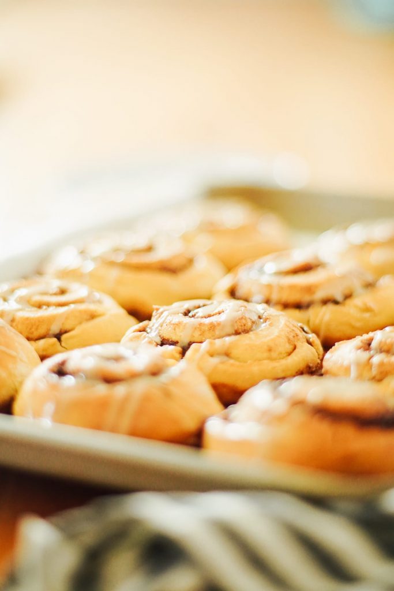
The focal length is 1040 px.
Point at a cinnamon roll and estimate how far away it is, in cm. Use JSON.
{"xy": [120, 392], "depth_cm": 42.5}
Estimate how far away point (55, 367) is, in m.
0.445
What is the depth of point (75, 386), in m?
0.429
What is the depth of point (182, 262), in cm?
61.2
